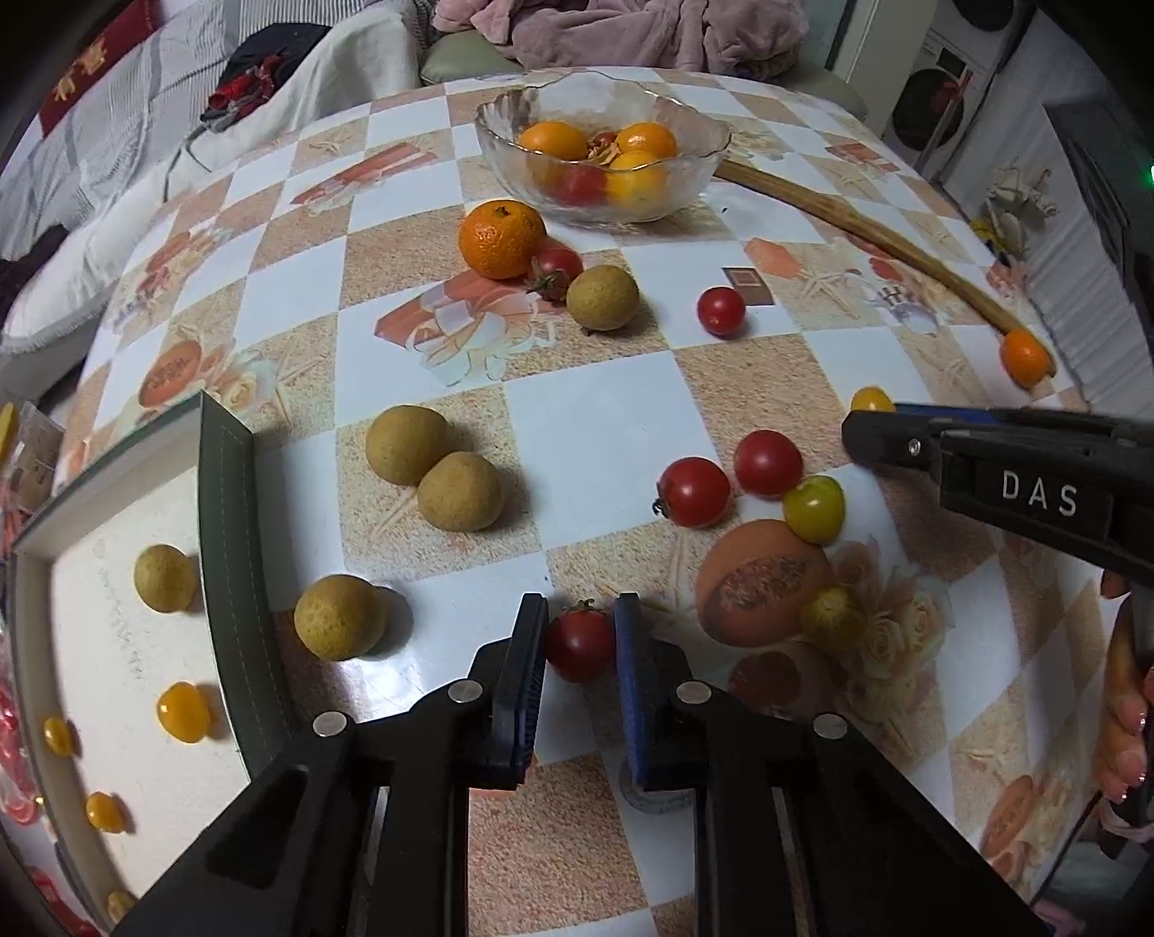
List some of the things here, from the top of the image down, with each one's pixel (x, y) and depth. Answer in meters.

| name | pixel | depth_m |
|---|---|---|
| clear glass bowl | [508, 130] | 0.180 |
| yellow cherry tomato | [653, 138] | 0.177 |
| yellow cherry tomato | [636, 184] | 0.152 |
| brown round fruit | [403, 443] | 0.123 |
| green cherry tomato | [814, 509] | 0.126 |
| brown round fruit | [753, 587] | 0.133 |

